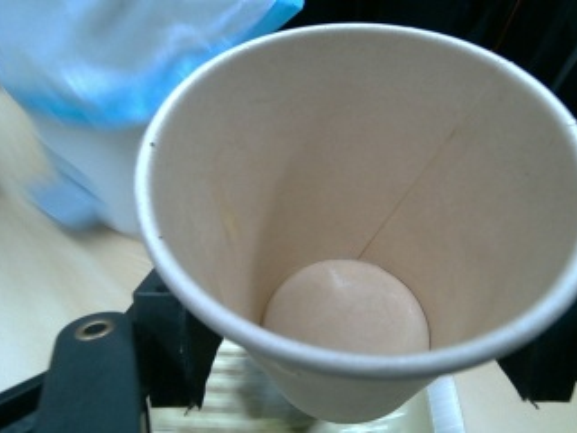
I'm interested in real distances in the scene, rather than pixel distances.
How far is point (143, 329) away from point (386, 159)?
3.12 inches

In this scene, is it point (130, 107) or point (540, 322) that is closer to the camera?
point (540, 322)

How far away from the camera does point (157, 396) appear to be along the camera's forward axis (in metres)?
0.077

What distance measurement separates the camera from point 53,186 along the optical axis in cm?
37.7

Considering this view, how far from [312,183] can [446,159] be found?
0.044 metres

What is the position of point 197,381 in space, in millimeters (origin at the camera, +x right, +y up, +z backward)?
(-18, -32, -77)

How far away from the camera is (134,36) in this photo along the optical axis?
239 mm

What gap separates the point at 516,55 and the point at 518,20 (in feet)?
0.481

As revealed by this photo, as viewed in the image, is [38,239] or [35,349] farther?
[38,239]

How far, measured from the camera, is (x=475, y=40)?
177.7 centimetres

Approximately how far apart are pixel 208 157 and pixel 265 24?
211 mm

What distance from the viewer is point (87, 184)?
1.191 feet

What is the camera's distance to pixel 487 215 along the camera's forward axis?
88 millimetres

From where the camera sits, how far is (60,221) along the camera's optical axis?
0.350 m

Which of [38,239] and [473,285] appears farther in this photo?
[38,239]

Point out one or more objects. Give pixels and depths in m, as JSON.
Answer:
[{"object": "cup", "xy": [365, 208], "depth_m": 0.141}]

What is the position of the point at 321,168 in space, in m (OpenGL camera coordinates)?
(0.011, 0.015, -0.122)

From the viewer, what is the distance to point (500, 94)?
3.03 inches
